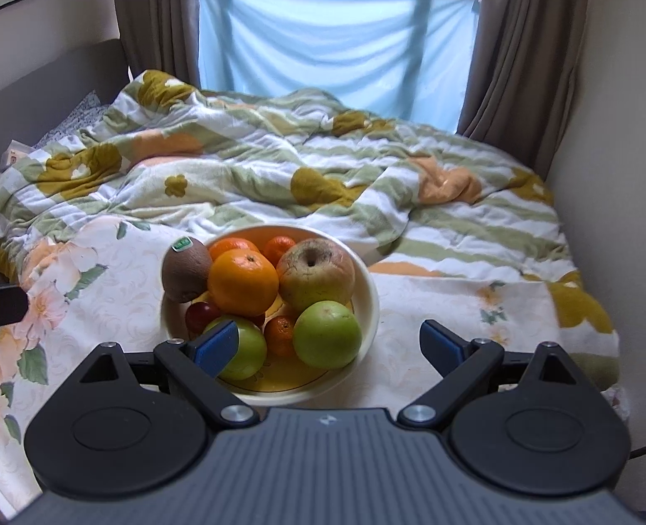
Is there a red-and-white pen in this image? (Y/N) N
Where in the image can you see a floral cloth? <94, 285>
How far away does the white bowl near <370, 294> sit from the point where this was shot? 276 millimeters, roughly.
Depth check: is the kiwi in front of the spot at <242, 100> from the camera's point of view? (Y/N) Y
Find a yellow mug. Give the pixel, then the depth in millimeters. I don't see the yellow mug anywhere in the frame.
